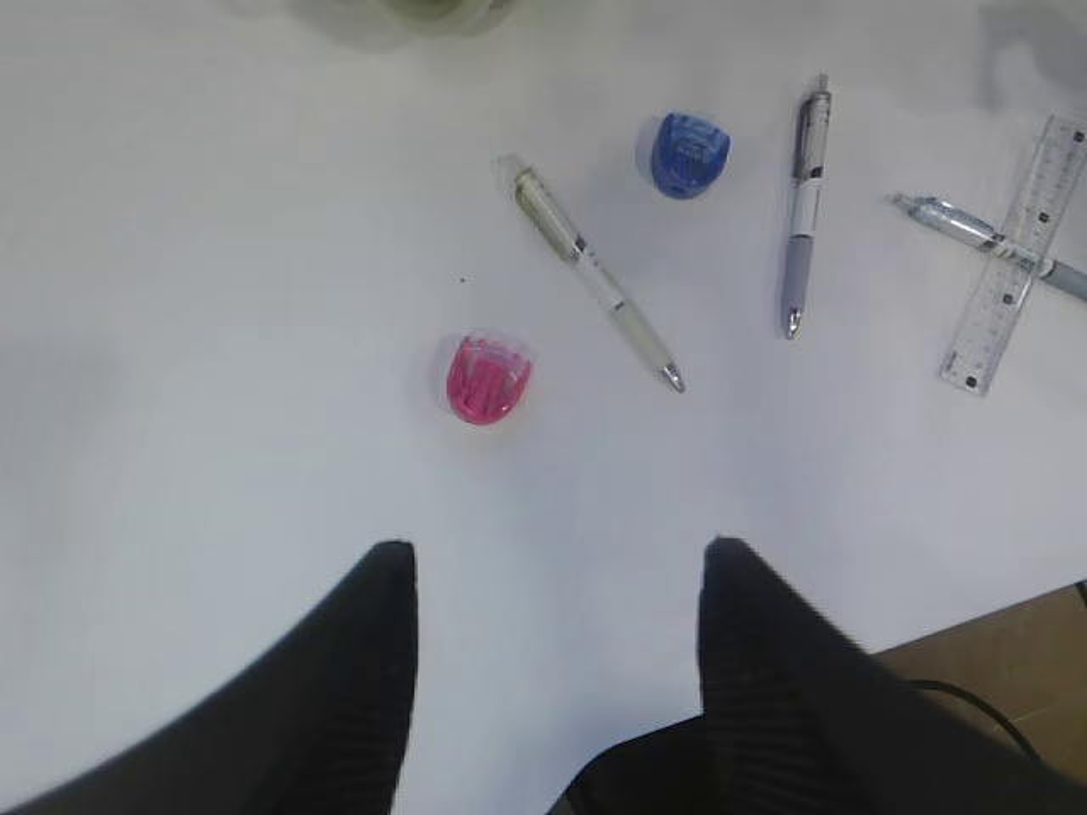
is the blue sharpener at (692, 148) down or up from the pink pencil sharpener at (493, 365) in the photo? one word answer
Up.
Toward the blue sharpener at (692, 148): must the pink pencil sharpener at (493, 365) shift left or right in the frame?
Right.
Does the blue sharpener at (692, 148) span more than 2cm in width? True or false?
True.
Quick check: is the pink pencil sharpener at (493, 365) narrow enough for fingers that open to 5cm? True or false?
True.
